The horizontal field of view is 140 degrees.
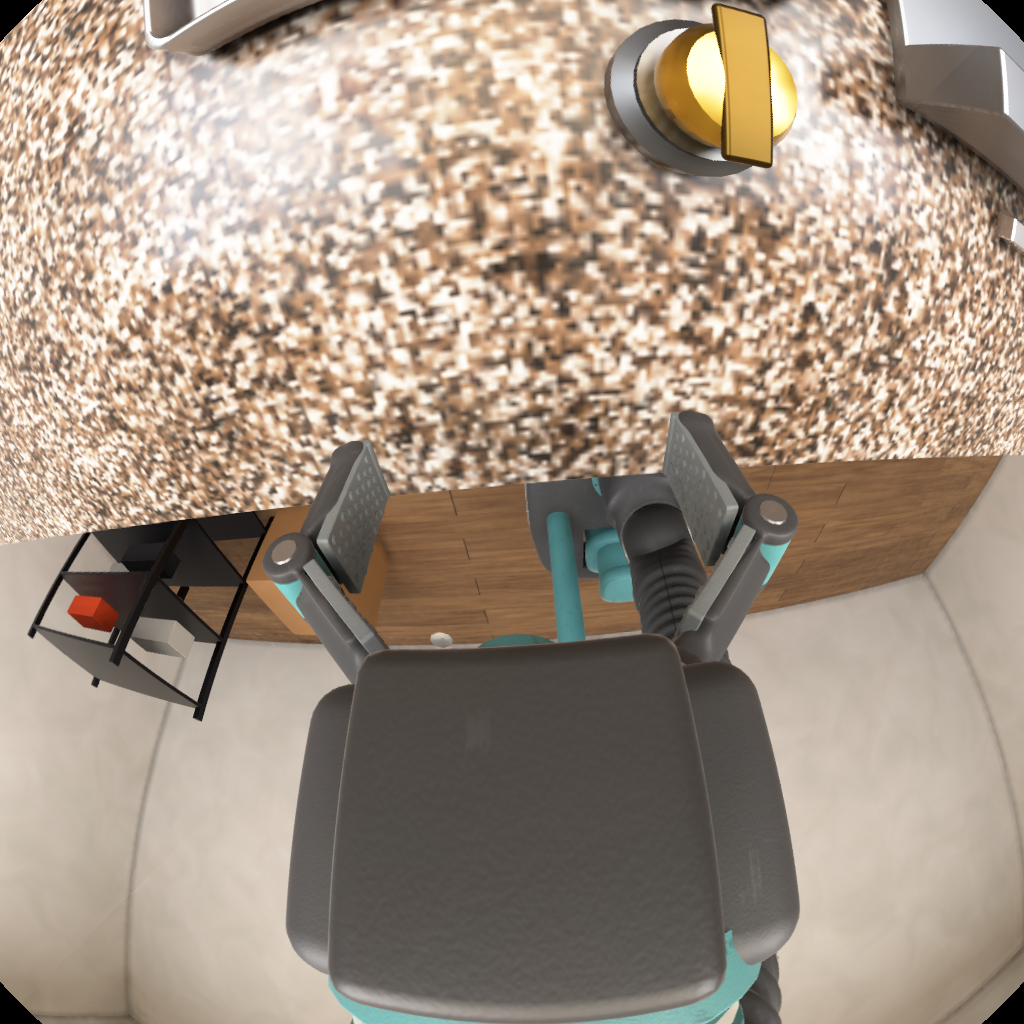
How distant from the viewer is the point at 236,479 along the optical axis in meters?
0.199

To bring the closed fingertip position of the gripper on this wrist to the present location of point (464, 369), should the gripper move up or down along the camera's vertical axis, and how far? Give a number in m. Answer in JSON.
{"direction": "up", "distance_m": 0.038}

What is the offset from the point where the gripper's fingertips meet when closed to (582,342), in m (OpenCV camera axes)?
(0.024, -0.047, 0.019)

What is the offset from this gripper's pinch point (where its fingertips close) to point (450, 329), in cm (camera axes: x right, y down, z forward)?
(-2.7, -5.0, 1.4)

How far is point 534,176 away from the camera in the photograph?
108 mm

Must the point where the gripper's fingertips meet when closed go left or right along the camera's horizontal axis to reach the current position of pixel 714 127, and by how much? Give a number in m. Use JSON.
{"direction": "right", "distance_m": 0.049}

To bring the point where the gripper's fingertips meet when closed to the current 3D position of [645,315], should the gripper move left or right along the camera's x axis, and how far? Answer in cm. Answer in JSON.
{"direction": "right", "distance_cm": 4.8}

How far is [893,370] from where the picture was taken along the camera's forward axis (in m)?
0.148

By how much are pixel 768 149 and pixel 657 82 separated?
0.117ft

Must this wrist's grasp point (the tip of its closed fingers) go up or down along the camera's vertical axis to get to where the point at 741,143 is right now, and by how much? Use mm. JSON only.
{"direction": "up", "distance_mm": 75}

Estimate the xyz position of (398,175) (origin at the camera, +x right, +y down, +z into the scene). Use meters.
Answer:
(-0.038, -0.113, 0.106)

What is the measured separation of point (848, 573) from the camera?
1.892 meters

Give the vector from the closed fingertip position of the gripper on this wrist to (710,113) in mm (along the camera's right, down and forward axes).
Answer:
(47, -81, -72)

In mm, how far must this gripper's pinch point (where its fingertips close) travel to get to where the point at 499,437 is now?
54

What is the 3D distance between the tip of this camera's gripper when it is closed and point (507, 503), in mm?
1330

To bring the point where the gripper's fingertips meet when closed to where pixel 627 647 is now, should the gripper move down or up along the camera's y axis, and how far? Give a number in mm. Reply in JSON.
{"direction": "down", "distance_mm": 32}

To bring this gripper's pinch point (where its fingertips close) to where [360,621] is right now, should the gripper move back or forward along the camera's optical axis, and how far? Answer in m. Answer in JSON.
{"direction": "back", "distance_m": 0.054}

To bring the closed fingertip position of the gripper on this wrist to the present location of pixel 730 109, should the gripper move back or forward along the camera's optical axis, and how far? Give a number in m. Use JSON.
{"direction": "back", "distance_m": 0.075}

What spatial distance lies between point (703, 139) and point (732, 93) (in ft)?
0.061

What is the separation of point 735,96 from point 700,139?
0.065 feet
